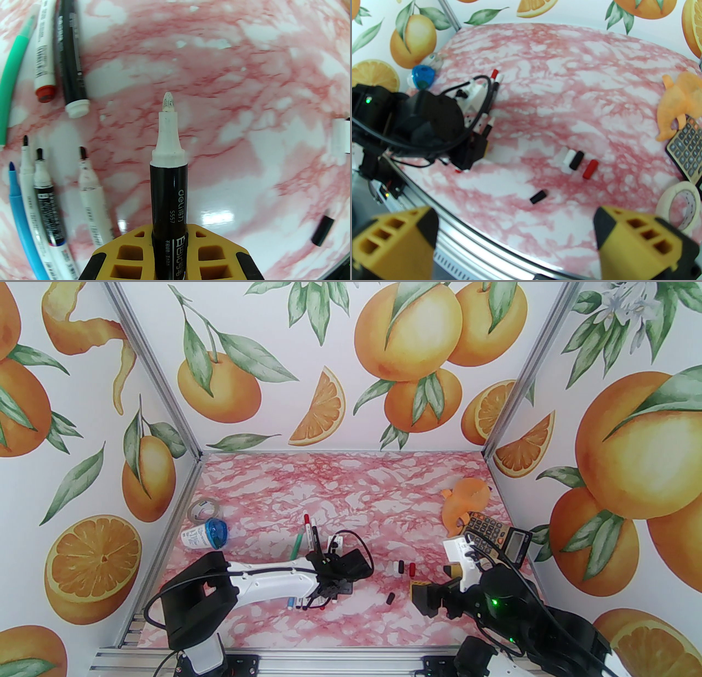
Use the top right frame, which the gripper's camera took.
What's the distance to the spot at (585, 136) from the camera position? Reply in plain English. Looks like 360 millimeters.
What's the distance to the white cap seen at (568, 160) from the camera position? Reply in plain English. Looks like 337 millimeters.
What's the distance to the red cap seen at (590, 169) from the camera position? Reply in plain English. Looks like 314 millimeters.
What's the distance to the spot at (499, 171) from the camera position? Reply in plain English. Looks like 378 millimeters.
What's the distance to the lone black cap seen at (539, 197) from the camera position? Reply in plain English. Looks like 322 millimeters.
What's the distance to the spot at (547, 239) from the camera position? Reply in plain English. Looks like 285 millimeters.
